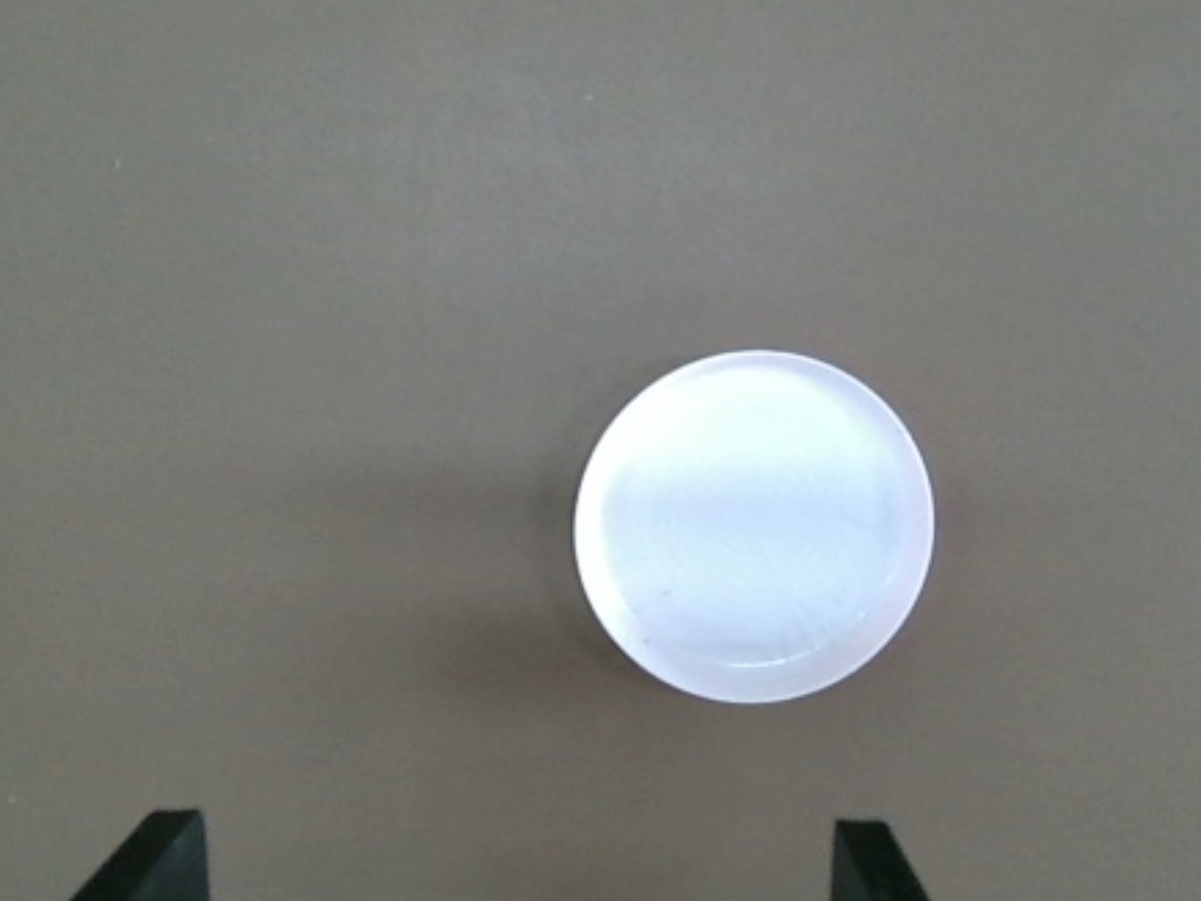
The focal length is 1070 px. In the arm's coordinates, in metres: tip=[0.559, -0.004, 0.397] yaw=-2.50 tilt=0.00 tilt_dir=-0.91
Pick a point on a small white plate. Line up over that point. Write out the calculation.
Small white plate: pixel (753, 513)
Going straight down, the gripper lands at: (571, 483)
Offset right in the picture: about 0.096 m
Offset up in the picture: about -0.017 m
Picture right, in the arm's axes = (cos(yaw), sin(yaw)) = (cos(-2.50), sin(-2.50)) = (-0.801, -0.598)
Picture up, in the arm's axes = (-sin(yaw), cos(yaw)) = (0.598, -0.801)
Move = offset right * picture right + offset up * picture up = 0.096 * (-0.801, -0.598) + (-0.017) * (0.598, -0.801) = (-0.087, -0.044) m
Target = tip + move = (0.559, -0.004) + (-0.087, -0.044) = (0.472, -0.048) m
Distance to move = sqrt((-0.087)^2 + (-0.044)^2) = 0.097 m
Lined up before the move (within 0.02 m)? 0.097 >= 0.02, so no
